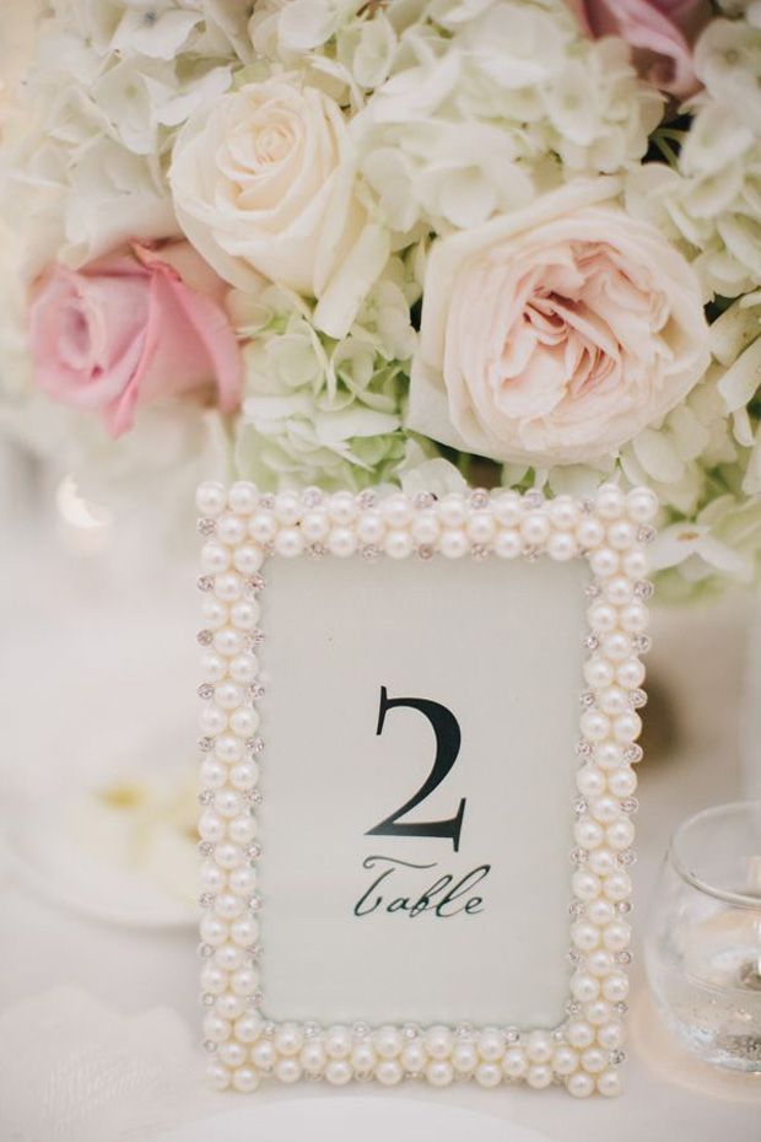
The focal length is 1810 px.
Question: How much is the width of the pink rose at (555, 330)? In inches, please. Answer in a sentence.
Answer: Measured across, the pink rose at (555, 330) comes to 3.8 inches.

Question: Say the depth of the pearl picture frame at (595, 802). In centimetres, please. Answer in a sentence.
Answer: From the lens, the pearl picture frame at (595, 802) is about 54.5 centimetres away.

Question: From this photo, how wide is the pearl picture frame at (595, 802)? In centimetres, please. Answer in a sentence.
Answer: For the pearl picture frame at (595, 802), the width is 13.0 centimetres.

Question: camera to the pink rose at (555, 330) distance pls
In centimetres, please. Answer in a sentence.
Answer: In this image, the depth of the pink rose at (555, 330) is roughly 56.4 centimetres.

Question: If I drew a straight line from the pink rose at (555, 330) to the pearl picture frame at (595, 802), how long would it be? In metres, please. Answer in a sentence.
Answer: As the crow flies, the pink rose at (555, 330) to the pearl picture frame at (595, 802) is 0.146 metres.

